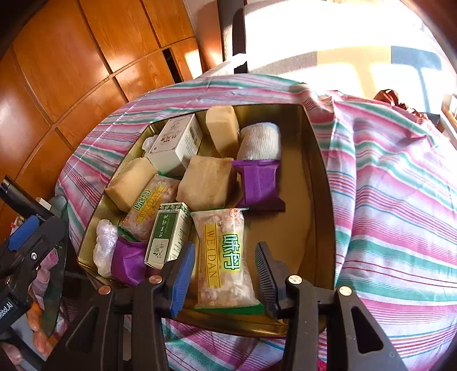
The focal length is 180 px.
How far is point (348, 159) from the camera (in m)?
0.194
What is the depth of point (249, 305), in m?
0.126
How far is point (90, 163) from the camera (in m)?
0.392
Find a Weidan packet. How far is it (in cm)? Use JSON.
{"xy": [226, 257], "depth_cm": 14.1}
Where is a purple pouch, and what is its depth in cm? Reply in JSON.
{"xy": [258, 184], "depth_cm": 17.9}
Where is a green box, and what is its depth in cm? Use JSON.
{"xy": [168, 231], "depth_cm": 16.7}
